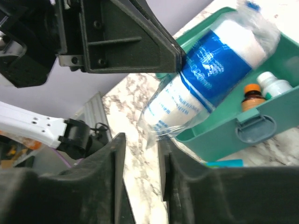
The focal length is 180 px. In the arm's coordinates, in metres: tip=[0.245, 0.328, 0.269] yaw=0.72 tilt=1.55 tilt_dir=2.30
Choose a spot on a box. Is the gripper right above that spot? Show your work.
Box: pixel (234, 126)
Where the gripper would land: (222, 198)
Offset right in the image ≈ 0.061 m
Offset up in the image ≈ 0.066 m
Image right, in the arm's axes = (cos(yaw), sin(yaw)) = (cos(0.72), sin(0.72)) = (0.752, 0.659)
Image up, in the arm's axes = (-sin(yaw), cos(yaw)) = (-0.659, 0.752)
Move = offset right · image right + offset up · image up = 0.061 · (0.752, 0.659) + 0.066 · (-0.659, 0.752) = (0.002, 0.090) m
New position = tip + move = (0.245, 0.328) + (0.002, 0.090) = (0.247, 0.418) m
Length of the move = √(0.002² + 0.090²) = 0.090 m
Lined up (within 0.02 m)? 0.090 ≥ 0.02, so no
